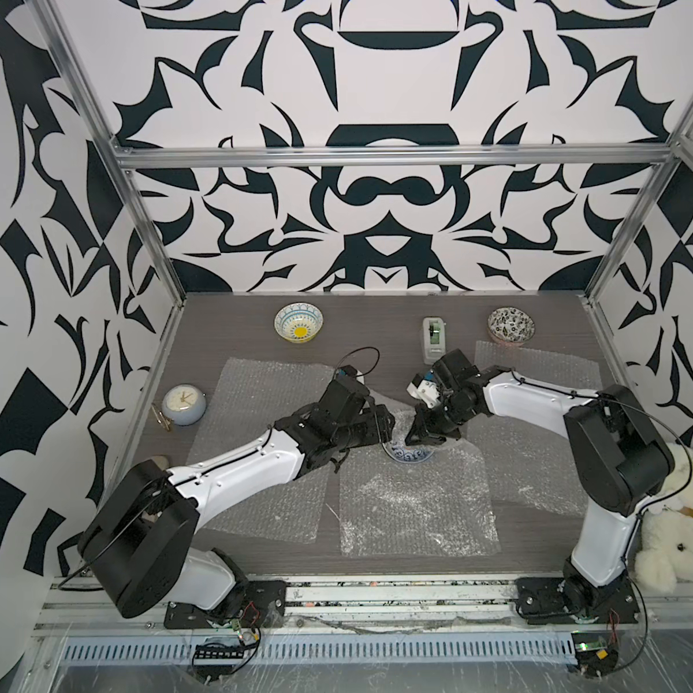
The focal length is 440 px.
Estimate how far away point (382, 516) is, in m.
0.845
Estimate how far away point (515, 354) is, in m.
1.088
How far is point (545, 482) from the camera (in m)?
0.885
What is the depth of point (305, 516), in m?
0.846
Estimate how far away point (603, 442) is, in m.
0.507
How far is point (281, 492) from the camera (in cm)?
87.4
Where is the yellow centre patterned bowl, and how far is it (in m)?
(295, 322), 1.143 m
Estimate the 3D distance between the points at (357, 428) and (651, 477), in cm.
41.9
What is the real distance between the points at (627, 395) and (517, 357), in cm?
54.3
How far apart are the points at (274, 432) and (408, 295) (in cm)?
75.8
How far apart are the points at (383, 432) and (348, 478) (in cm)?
18.4
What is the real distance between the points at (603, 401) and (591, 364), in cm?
58.2
